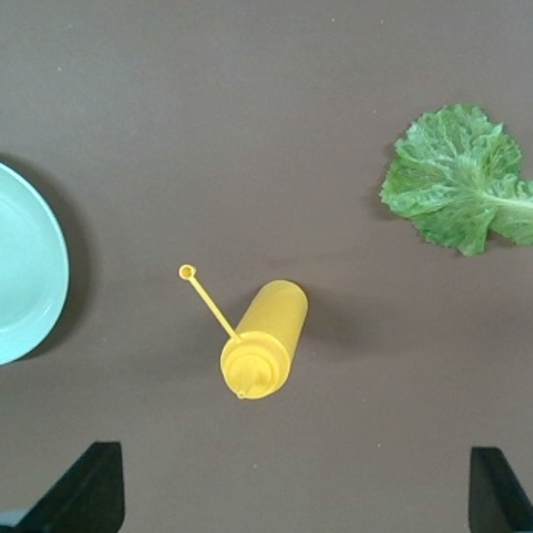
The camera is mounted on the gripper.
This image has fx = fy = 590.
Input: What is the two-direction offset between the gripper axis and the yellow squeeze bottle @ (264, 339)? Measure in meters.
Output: Move 0.038 m left and 0.031 m down.
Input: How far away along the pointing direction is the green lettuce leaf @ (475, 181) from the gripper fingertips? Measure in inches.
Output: About 13.2 in along the axis.
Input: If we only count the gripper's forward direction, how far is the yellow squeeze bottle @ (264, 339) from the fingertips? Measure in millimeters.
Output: 232 mm forward.
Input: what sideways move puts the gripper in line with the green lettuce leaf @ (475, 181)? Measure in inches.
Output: That's 4.9 in right.
